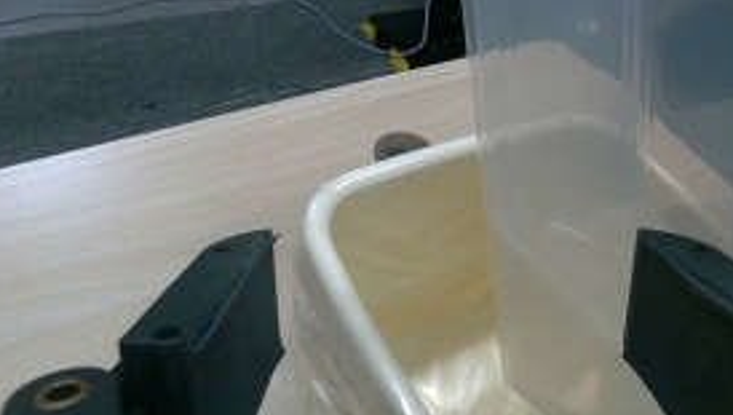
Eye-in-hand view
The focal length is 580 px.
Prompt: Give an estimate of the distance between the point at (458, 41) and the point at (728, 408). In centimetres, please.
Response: approximately 163.7 centimetres

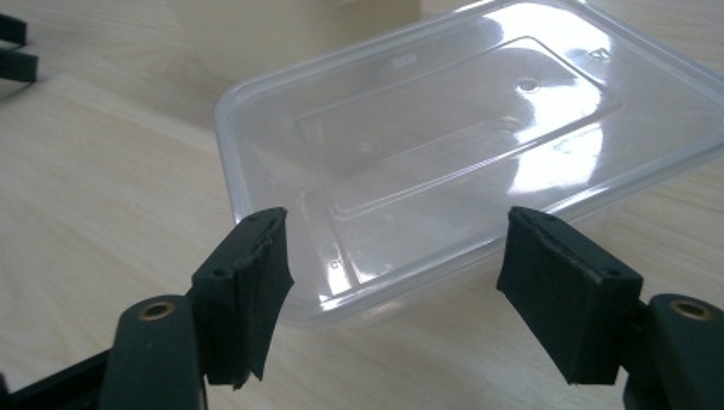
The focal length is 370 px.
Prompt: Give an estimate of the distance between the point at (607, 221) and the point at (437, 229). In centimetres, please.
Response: approximately 8.2 centimetres

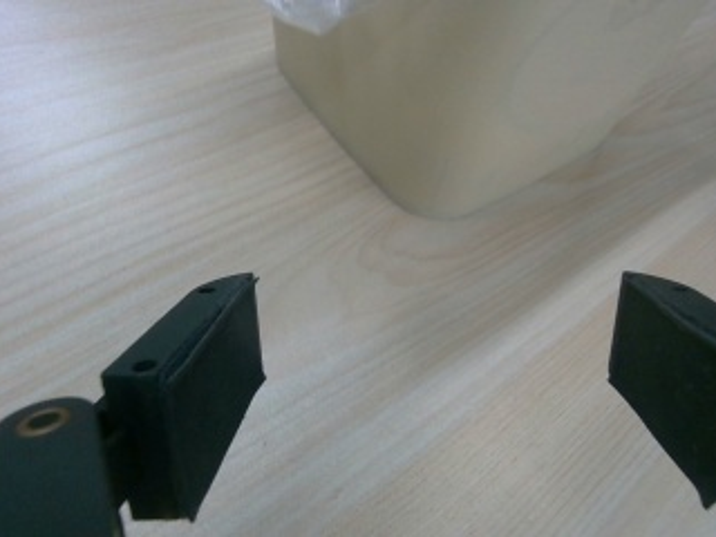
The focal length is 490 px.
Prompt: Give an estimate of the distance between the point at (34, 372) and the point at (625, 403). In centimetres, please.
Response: approximately 19.9 centimetres

